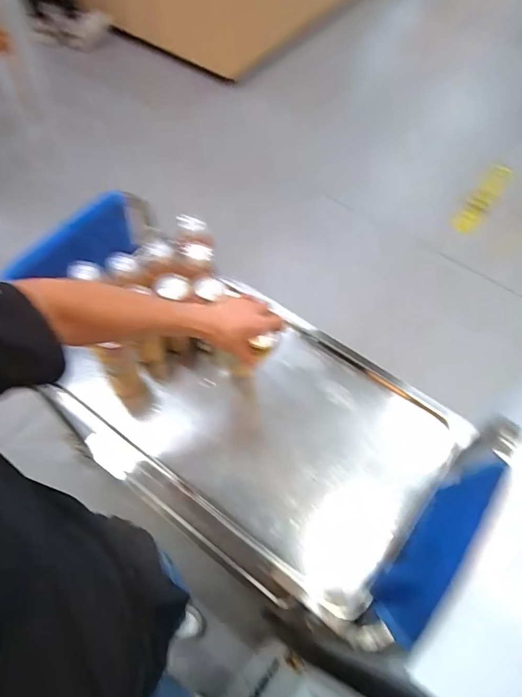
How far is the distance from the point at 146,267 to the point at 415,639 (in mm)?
684

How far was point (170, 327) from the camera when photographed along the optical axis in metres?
0.545

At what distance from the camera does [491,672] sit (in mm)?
507

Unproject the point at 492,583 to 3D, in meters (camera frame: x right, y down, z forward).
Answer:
(0.313, 0.325, 0.575)

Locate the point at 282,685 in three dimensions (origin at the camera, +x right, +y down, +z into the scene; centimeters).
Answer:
(4.5, 73.0, 83.2)

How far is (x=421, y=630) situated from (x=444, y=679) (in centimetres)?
5.7

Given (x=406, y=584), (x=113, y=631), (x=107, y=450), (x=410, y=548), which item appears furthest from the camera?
(x=107, y=450)

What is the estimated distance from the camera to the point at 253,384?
0.813 metres

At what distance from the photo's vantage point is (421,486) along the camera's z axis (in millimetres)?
823

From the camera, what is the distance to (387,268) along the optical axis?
7.721ft

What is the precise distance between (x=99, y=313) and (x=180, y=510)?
3.089ft

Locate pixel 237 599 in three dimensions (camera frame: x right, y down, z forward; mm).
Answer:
(-74, 753, 1166)

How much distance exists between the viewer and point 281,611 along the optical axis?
110.2cm

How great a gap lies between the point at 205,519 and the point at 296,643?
16.03 inches

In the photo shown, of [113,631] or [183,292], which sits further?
[183,292]

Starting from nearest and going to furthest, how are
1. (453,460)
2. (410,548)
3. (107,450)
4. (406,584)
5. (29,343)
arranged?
1. (29,343)
2. (406,584)
3. (410,548)
4. (453,460)
5. (107,450)

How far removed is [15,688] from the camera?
0.368 meters

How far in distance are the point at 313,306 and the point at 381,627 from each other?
211.6 cm

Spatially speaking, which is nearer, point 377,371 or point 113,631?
point 113,631

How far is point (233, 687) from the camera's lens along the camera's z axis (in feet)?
3.396

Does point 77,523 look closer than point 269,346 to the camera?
Yes

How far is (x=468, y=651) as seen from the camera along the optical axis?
20.66 inches

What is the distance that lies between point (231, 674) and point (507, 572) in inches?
34.09
